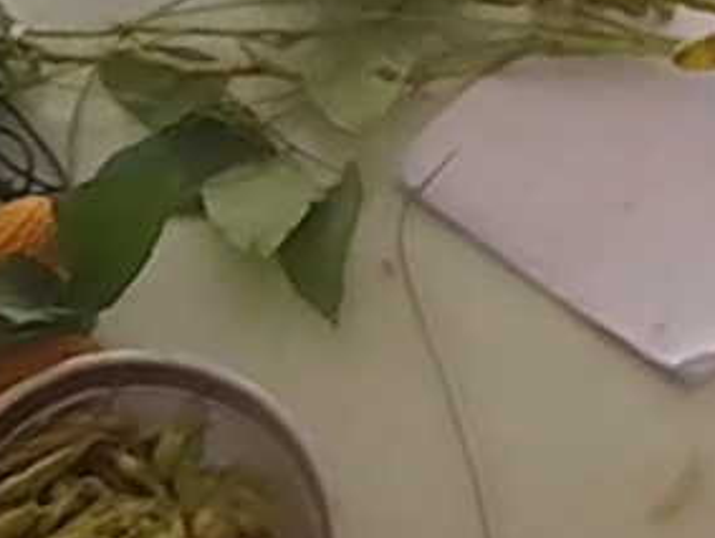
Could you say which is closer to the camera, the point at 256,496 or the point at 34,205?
the point at 256,496

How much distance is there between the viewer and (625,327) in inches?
31.92

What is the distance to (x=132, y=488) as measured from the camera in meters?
0.677

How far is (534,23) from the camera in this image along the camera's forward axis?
881 millimetres

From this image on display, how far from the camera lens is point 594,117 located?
866 mm

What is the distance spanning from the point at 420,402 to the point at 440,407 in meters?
0.011

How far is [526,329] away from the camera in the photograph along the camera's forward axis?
2.668 ft

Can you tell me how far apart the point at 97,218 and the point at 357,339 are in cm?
15.4

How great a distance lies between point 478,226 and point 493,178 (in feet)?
0.096

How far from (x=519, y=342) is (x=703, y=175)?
143mm

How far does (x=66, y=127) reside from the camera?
2.876ft

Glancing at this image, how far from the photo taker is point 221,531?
0.672 metres

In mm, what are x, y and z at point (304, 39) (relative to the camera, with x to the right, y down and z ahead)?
(-31, -134, 878)

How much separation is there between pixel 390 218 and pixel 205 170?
0.106 metres

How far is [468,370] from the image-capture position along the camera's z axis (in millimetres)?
798

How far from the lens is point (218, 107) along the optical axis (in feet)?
2.820

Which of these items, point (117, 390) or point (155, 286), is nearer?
point (117, 390)

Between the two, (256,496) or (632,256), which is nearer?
(256,496)

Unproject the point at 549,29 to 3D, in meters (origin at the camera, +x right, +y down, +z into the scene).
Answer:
(0.110, -0.138, 0.881)

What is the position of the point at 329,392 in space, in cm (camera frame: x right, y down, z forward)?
(-1.5, 6.4, 78.2)

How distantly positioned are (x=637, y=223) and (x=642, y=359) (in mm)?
82
